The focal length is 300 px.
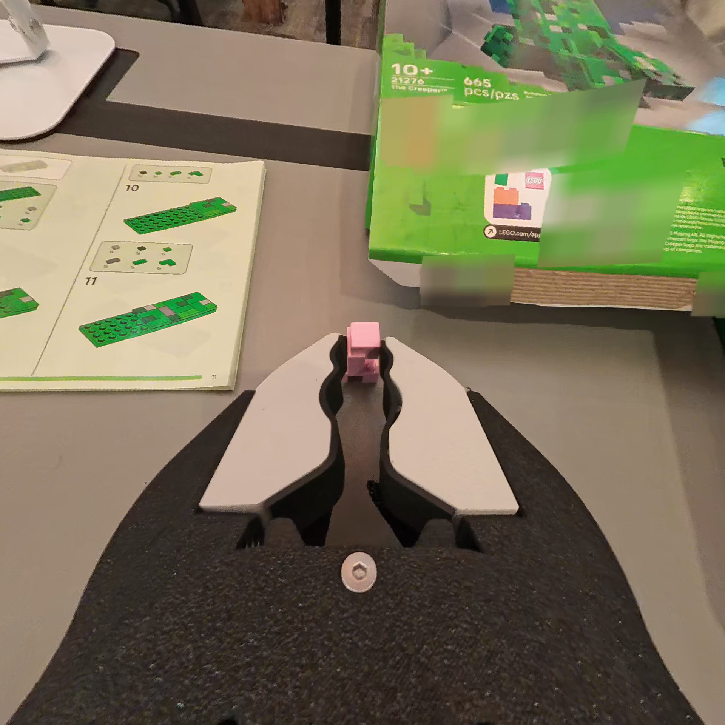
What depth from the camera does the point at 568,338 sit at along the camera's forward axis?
0.18 meters

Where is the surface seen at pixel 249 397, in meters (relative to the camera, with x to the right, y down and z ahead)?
(-0.034, 0.010, 0.091)

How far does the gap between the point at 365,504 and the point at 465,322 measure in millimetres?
117

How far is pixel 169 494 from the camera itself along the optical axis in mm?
65

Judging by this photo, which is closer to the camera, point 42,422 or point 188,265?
point 42,422

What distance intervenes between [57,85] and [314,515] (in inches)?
15.40

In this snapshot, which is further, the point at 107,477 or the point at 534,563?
the point at 107,477

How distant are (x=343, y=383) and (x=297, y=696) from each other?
5.10 inches

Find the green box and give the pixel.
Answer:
(549, 196)

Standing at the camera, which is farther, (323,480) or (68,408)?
(68,408)

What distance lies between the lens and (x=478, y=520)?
0.201ft

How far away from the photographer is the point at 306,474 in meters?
0.07

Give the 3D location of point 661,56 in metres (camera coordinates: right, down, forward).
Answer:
(0.179, -0.183, 0.182)

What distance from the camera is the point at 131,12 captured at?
5.323ft

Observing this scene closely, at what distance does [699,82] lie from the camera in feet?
0.56

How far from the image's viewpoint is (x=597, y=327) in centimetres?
19.0

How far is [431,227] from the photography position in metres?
0.13

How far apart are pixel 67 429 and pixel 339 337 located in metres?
0.14
